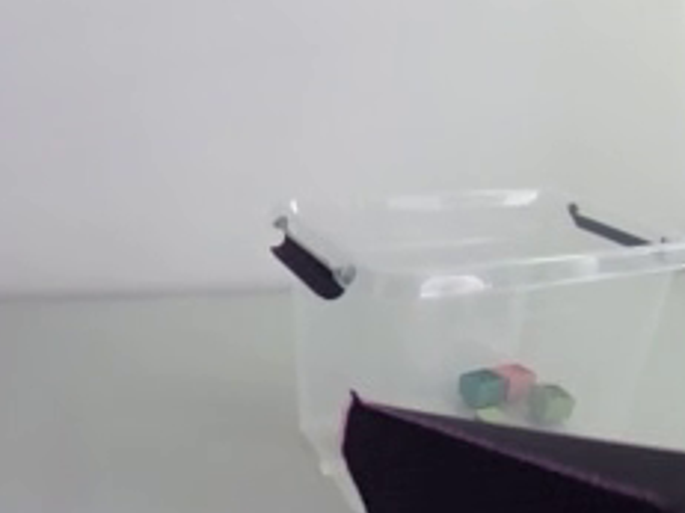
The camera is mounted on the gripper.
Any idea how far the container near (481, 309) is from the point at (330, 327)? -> Close to 98 mm.
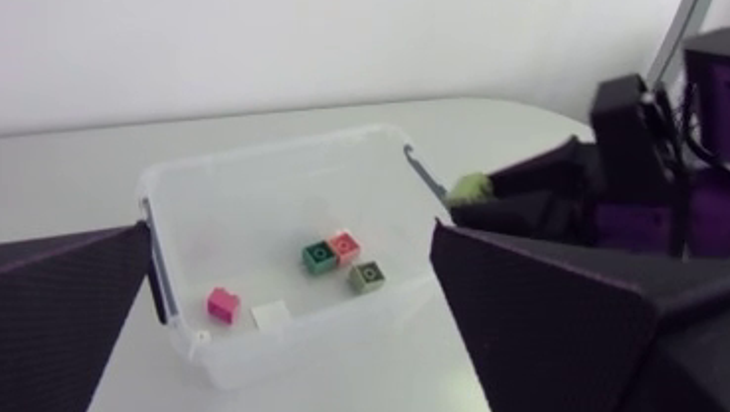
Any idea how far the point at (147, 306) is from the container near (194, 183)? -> Close to 174 mm.
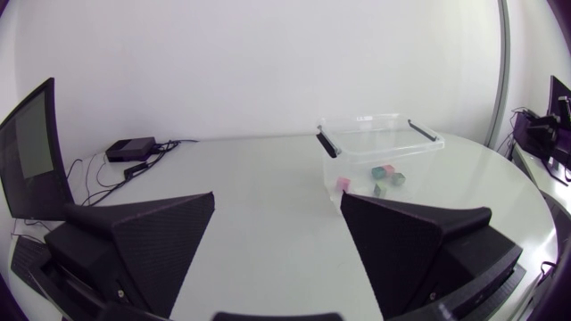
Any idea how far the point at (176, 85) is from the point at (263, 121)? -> Close to 386 mm.
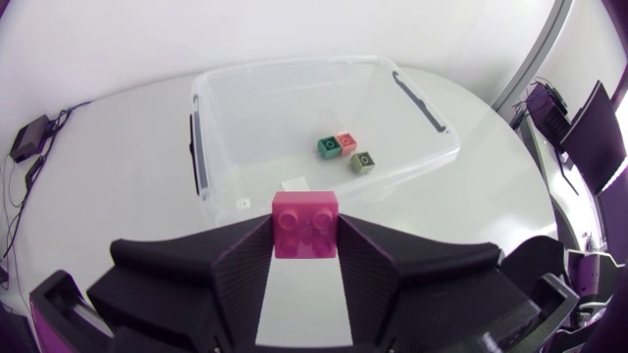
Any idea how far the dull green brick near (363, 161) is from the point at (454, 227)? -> Close to 231 mm.
